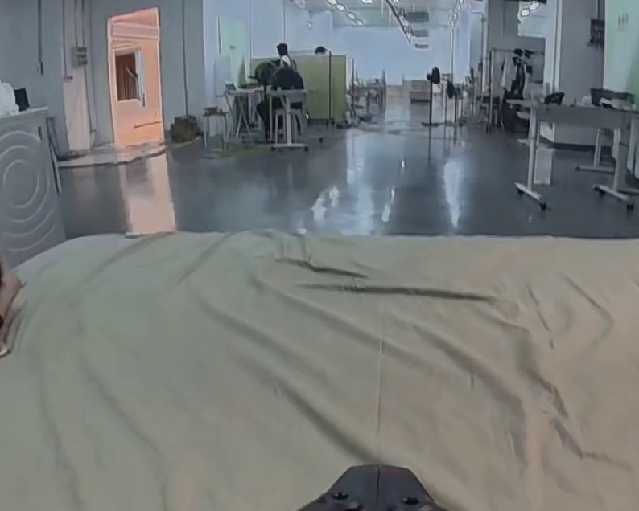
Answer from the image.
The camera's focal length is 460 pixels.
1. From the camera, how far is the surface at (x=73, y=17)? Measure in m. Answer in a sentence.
The depth of the surface at (x=73, y=17) is 6.31 meters.
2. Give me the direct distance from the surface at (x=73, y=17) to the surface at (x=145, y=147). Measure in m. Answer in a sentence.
The surface at (x=145, y=147) lies at a distance from the surface at (x=73, y=17) of about 2.70 meters.
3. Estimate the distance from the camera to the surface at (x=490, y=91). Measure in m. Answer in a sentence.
The z-distance from the camera to the surface at (x=490, y=91) is 6.33 meters.
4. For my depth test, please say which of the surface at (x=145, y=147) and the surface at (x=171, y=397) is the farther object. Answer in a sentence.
Looking at the surface at (x=145, y=147) and the surface at (x=171, y=397), the one further back is the surface at (x=145, y=147).
